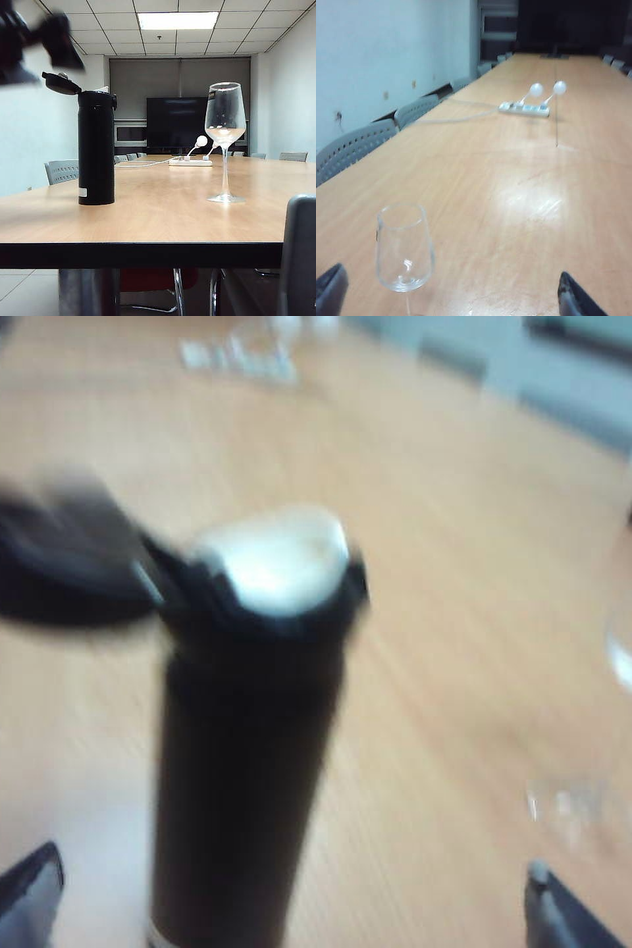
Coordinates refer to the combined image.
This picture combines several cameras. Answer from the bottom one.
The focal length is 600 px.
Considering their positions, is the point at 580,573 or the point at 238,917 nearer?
the point at 238,917

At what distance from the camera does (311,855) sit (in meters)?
0.355

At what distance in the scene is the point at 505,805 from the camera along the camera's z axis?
40.7 centimetres

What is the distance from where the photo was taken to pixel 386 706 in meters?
0.492

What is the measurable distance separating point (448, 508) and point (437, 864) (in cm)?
71.5

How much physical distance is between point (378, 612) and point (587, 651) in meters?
0.222

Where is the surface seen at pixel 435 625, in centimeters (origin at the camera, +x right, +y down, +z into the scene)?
(12.5, -0.6, 62.1)

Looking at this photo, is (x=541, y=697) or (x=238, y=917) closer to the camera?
(x=238, y=917)

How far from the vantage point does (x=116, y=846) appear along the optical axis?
0.346 metres

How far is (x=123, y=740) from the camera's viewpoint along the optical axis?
1.389ft

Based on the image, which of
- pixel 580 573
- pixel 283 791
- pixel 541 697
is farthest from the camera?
pixel 580 573

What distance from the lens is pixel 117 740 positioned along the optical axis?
42.2cm

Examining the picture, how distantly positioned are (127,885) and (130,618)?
0.706 feet

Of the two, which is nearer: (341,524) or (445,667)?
(445,667)

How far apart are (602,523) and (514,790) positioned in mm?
738

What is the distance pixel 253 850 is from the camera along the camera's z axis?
0.224 metres

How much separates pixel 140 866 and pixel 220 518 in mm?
565

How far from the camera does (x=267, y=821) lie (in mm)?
217

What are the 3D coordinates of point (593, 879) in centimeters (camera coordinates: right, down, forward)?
(17.0, 15.2, 36.0)

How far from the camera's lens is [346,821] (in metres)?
0.380

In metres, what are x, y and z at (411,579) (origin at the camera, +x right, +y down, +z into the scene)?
(0.115, -0.063, 0.713)

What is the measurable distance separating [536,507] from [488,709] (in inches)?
25.38

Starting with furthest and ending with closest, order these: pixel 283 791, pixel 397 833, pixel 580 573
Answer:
1. pixel 580 573
2. pixel 397 833
3. pixel 283 791
